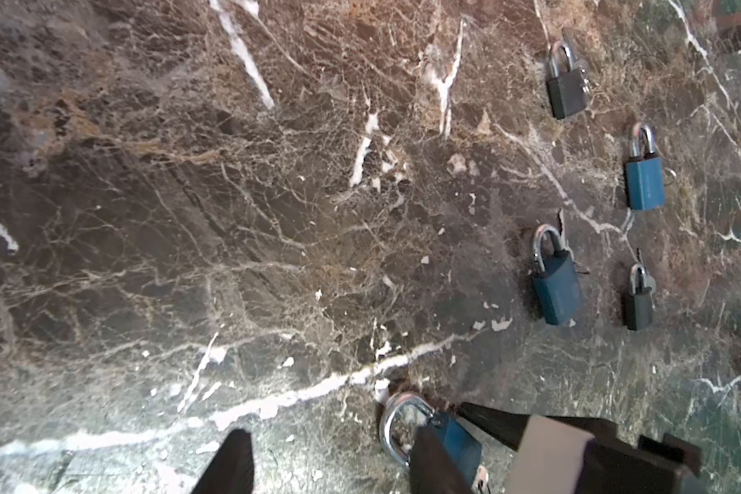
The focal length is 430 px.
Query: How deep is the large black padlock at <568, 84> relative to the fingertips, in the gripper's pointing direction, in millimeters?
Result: 247 mm
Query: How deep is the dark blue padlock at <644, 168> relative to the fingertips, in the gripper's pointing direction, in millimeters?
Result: 271 mm
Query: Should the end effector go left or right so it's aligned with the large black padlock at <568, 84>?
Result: right
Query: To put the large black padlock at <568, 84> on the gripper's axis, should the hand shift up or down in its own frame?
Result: up
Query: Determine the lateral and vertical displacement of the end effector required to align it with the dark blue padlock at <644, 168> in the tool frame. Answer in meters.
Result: right: 0.273 m; down: 0.047 m
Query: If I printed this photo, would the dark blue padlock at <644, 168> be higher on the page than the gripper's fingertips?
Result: yes
